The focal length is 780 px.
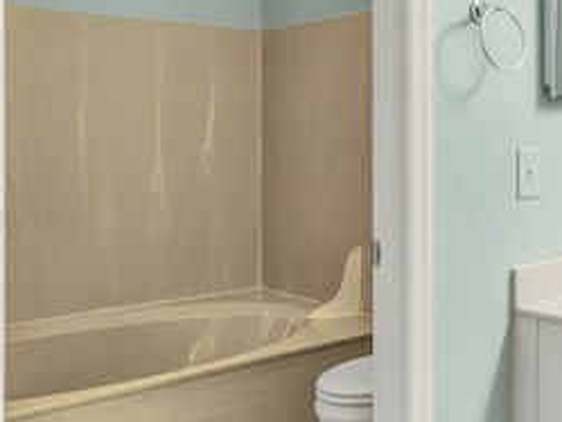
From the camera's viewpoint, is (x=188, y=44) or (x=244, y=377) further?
(x=188, y=44)

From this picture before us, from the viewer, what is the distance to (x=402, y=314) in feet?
5.73

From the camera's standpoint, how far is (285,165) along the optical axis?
3.80m

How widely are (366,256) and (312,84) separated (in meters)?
0.84

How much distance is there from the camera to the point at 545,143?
198 cm

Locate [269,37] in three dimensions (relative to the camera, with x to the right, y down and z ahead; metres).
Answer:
(-0.04, -0.85, 3.86)

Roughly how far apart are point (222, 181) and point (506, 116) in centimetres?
213

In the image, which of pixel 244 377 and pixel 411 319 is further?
pixel 244 377

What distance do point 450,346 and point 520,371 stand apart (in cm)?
26

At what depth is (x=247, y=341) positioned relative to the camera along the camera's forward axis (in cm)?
363

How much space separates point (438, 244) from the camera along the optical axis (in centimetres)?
179

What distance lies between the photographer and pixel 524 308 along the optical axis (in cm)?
192

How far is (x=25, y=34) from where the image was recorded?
10.9 ft

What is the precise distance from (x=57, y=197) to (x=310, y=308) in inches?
46.0

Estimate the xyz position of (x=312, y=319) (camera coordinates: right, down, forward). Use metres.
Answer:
(0.15, 0.45, 3.33)

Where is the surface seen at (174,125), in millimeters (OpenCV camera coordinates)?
(-459, -397, 3708)

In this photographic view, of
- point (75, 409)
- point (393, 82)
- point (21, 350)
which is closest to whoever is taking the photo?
point (393, 82)

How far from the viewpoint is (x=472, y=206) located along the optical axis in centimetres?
184

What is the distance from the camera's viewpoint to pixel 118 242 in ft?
11.8

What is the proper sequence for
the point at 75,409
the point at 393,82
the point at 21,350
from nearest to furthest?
1. the point at 393,82
2. the point at 75,409
3. the point at 21,350

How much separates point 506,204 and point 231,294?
2176 millimetres

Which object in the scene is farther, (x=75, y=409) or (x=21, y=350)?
(x=21, y=350)

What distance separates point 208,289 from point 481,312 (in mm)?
2126
